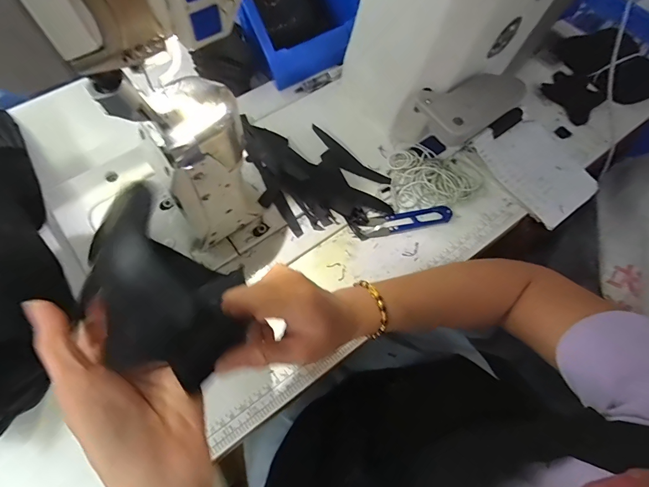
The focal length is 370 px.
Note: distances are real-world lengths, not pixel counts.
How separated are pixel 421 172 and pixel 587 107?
0.269 meters

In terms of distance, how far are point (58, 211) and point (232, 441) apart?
0.310 metres

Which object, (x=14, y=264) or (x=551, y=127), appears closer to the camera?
(x=14, y=264)

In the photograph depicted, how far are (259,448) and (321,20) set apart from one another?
60.0 centimetres

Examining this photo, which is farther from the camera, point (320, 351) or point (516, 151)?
point (516, 151)

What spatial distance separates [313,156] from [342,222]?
92 millimetres

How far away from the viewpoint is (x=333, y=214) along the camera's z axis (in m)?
0.429

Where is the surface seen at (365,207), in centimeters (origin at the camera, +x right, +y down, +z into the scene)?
(4.8, -4.2, 43.4)

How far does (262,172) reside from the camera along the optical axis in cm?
42.6

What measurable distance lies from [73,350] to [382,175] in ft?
1.185

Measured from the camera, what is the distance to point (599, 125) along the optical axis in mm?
490

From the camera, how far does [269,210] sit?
417 millimetres

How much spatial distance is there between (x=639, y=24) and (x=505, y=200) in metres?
0.893

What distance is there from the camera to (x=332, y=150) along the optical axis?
0.454 meters

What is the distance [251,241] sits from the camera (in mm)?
405

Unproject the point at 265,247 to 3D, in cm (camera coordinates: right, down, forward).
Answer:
(-6.7, 0.5, 41.3)

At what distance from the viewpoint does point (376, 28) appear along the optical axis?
0.392 m

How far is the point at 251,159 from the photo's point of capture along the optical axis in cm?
43.1

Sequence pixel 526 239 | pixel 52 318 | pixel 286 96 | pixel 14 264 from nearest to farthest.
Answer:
pixel 52 318, pixel 14 264, pixel 286 96, pixel 526 239

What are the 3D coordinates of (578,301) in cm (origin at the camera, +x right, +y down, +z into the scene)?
(22.7, 5.2, 32.6)

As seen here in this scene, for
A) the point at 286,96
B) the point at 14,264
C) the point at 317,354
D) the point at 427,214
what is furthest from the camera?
the point at 286,96

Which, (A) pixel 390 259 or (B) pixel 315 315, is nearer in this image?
(B) pixel 315 315

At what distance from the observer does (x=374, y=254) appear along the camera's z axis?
417mm
